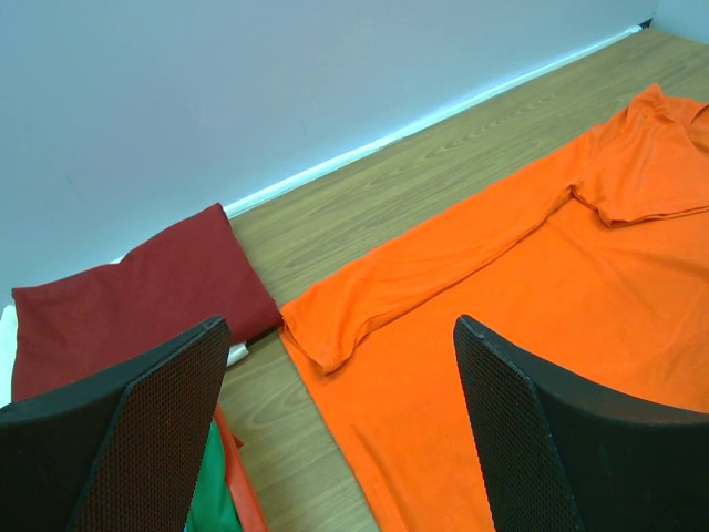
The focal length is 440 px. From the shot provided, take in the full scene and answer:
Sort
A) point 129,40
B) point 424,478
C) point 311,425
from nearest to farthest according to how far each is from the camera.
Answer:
point 424,478 → point 311,425 → point 129,40

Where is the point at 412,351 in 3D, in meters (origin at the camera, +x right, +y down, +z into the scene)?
(0.054, 0.079, 0.428)

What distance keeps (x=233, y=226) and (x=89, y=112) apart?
215mm

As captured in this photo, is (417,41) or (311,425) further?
(417,41)

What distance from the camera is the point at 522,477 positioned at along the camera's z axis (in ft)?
0.297

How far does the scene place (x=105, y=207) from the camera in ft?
1.881

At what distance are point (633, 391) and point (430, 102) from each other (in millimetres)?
504

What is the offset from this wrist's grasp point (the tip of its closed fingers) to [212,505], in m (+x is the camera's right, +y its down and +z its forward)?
(-0.096, 0.147, 0.154)

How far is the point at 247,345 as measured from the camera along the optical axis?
473 mm

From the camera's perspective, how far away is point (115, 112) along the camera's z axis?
1.666 feet

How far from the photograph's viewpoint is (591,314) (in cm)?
41.8

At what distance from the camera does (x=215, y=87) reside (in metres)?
0.538

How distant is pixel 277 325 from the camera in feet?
1.576

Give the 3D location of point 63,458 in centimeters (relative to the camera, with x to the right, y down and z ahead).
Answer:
(-4.6, 3.0, 6.8)

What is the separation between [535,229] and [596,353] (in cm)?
16.2

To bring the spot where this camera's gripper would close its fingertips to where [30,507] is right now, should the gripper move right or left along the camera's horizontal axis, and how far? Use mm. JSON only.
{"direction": "left", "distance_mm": 42}

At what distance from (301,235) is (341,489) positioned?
0.316m

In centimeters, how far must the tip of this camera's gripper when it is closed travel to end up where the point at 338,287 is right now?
34.2

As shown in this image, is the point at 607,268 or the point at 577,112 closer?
the point at 607,268

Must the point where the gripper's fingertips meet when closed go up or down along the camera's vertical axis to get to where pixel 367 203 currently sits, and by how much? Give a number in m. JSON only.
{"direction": "up", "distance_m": 0.110}

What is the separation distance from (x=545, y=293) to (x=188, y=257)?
1.324ft

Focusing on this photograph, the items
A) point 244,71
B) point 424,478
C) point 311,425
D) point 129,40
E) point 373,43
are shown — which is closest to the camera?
point 424,478

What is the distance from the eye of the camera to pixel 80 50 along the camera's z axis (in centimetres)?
45.6

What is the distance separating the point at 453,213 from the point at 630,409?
482 mm

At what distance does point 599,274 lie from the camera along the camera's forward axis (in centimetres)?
44.4

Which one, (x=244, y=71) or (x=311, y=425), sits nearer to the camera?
(x=311, y=425)

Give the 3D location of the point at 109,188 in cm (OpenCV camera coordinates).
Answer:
(-32.3, -10.7, 55.9)
